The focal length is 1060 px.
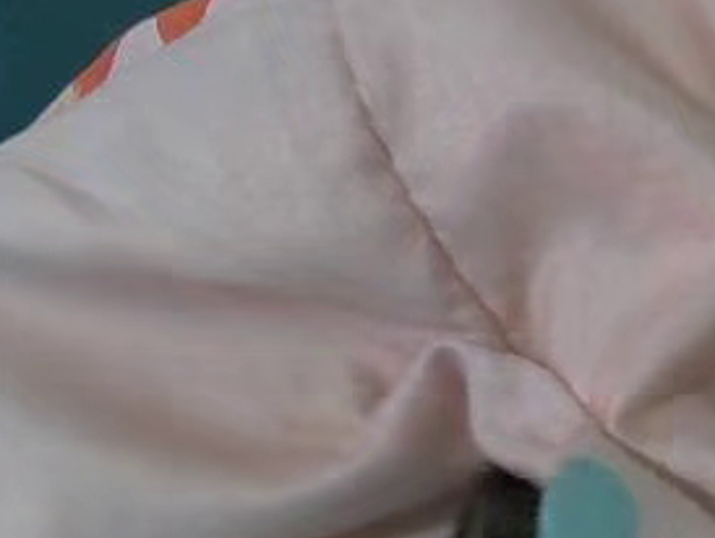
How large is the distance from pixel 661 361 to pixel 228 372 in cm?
4.4

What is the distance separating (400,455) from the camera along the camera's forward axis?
91mm

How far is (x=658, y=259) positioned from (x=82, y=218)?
2.38 inches

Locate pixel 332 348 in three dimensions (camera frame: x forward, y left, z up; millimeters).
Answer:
(99, 2, -7)

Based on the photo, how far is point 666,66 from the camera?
0.092 meters

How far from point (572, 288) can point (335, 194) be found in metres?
0.023

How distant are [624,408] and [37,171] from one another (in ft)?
0.247

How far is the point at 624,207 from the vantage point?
0.085 m

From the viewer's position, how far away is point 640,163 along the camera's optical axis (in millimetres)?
84

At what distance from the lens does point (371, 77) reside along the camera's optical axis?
9.4 cm

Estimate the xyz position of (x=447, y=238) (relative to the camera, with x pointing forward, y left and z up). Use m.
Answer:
(0.092, -0.008, 0.003)

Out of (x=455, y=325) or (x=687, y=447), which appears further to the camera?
(x=455, y=325)

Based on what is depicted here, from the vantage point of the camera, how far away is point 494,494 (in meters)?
0.083

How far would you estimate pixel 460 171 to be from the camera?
3.55 inches

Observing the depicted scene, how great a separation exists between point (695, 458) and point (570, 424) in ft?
0.034

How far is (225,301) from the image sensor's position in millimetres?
104

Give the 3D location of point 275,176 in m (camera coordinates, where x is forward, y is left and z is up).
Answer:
(0.098, 0.007, 0.008)

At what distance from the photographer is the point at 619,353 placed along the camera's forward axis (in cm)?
8.0
